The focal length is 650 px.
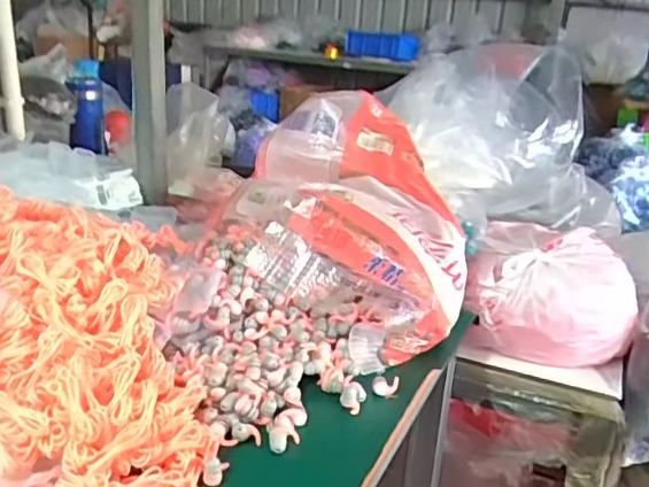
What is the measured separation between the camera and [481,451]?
85.3cm

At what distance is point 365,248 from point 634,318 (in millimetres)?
373

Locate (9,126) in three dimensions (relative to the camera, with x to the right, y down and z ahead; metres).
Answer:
(-0.484, -0.179, 0.993)

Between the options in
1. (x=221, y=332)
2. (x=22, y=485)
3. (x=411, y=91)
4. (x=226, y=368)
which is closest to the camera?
(x=22, y=485)

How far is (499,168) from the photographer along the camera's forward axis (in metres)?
1.037

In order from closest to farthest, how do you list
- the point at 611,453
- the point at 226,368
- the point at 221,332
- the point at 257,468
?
the point at 257,468 < the point at 226,368 < the point at 221,332 < the point at 611,453

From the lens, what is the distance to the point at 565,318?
0.743 meters

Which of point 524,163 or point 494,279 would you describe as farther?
point 524,163

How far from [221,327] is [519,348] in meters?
0.376

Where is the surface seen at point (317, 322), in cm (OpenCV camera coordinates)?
(-0.7, 7.8, 64.2)

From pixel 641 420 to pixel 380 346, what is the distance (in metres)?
0.336

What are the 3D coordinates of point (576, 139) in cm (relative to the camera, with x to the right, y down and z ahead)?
(40.4, -16.7, 103.6)

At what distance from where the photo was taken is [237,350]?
0.596 metres

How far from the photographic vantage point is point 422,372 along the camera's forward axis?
61.6 centimetres

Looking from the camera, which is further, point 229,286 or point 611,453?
point 611,453

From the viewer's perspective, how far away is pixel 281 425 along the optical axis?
50.9 cm

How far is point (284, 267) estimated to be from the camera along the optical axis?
2.071 ft

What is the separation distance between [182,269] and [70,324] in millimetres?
134

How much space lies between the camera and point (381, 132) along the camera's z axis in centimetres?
77.2

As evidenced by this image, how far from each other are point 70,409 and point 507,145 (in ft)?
2.711

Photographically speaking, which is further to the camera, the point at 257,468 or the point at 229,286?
the point at 229,286

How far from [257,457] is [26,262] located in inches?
9.85

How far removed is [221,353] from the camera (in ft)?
1.909
